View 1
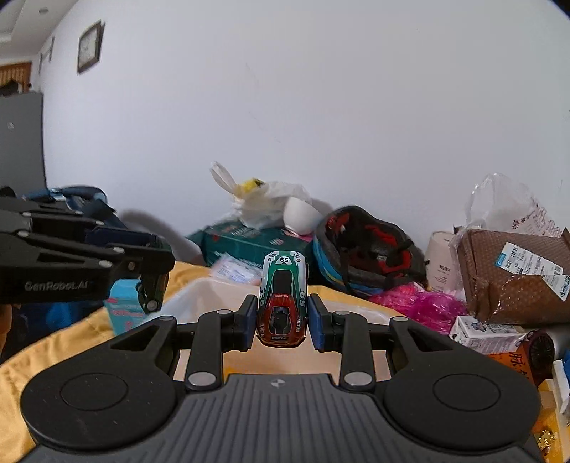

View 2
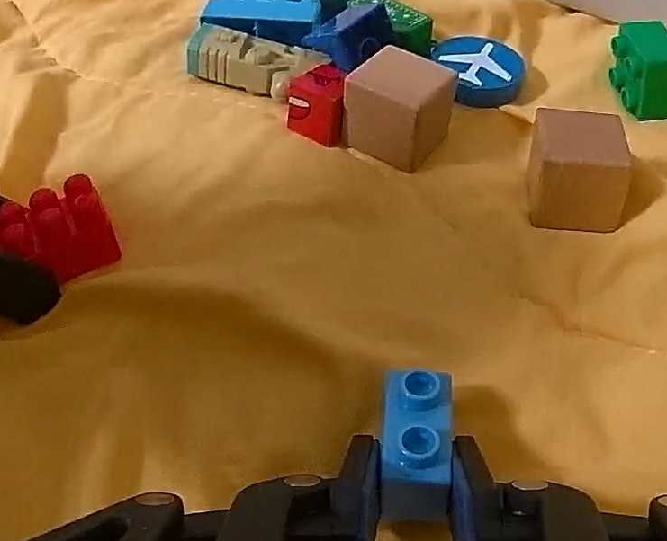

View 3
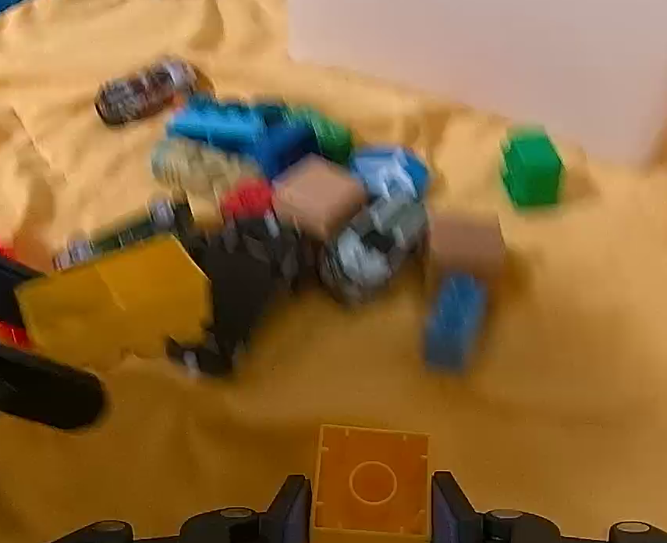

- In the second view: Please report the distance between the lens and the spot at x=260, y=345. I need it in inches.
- 6.9 inches
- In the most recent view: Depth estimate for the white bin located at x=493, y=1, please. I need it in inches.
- 10.3 inches
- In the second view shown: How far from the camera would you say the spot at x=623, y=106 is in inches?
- 9.4 inches
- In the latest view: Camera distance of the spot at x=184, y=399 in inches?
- 7.6 inches
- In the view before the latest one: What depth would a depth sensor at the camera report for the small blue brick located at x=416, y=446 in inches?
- 4.7 inches
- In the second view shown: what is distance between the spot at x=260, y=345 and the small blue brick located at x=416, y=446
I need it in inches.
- 2.6 inches
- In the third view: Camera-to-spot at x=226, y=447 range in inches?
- 7.1 inches
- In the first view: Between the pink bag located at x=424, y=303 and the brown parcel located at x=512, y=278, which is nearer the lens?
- the brown parcel
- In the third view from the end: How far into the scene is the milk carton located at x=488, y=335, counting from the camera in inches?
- 9.4 inches
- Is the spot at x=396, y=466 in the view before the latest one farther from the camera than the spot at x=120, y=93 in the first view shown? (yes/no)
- no
